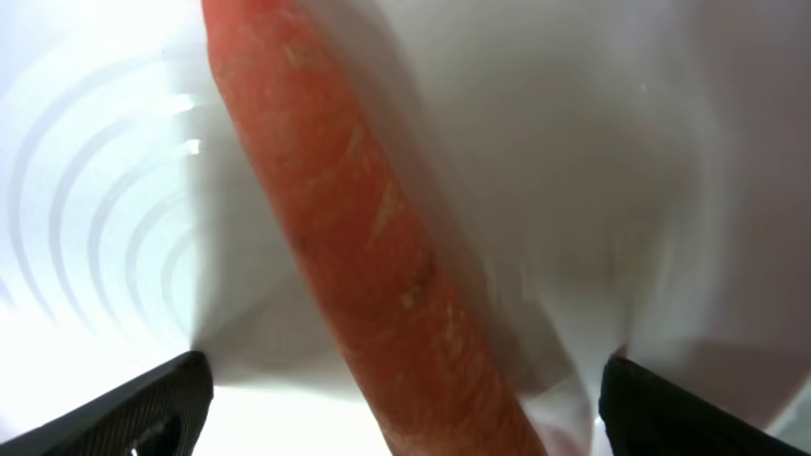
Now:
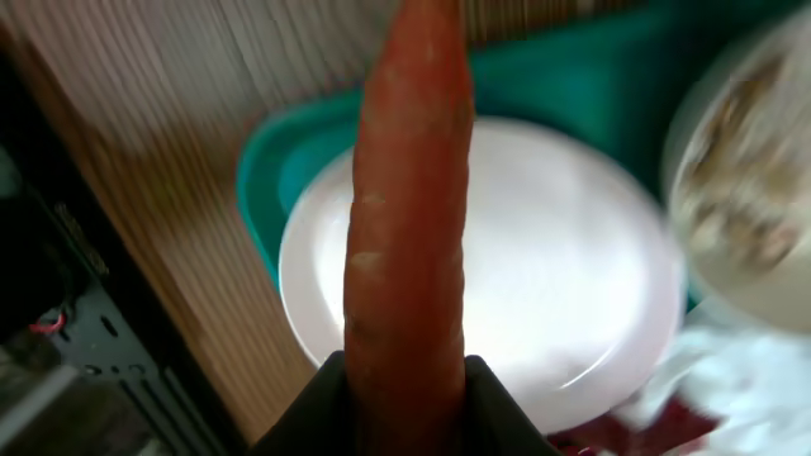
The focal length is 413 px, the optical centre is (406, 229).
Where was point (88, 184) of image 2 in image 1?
out of view
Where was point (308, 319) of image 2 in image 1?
out of view
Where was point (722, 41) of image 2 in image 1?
out of view
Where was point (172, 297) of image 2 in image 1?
out of view
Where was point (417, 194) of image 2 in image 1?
moved
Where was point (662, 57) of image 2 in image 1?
out of view
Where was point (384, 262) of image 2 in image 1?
moved
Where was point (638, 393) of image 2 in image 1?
out of view
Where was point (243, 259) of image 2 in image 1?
out of view
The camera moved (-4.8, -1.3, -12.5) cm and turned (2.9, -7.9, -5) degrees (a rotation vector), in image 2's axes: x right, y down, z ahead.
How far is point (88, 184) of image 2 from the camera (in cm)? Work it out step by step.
Match in image 1: out of view, so can't triangulate
Estimated depth ~ 22.8 cm
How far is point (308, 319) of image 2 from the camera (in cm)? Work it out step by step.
Match in image 1: out of view, so can't triangulate
Estimated depth ~ 22.4 cm
